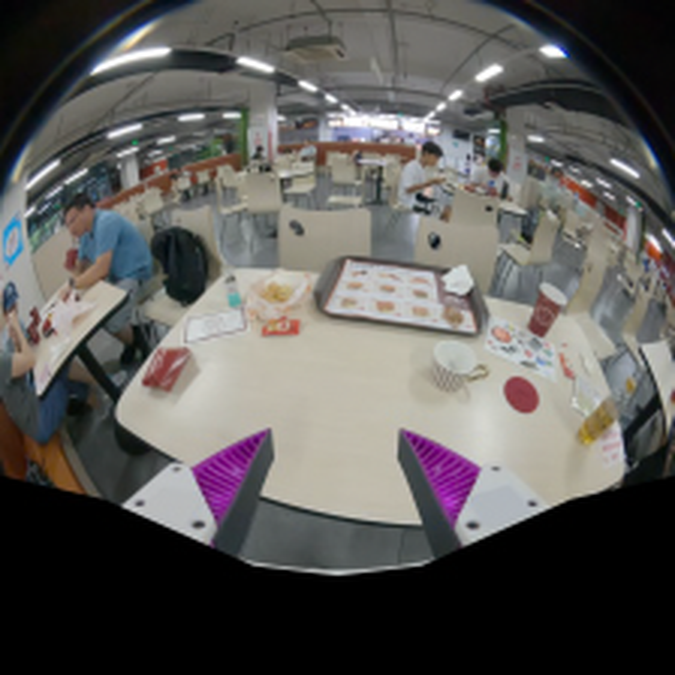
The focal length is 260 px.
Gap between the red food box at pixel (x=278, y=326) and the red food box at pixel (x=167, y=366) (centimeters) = 15.9 cm
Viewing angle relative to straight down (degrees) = 46 deg
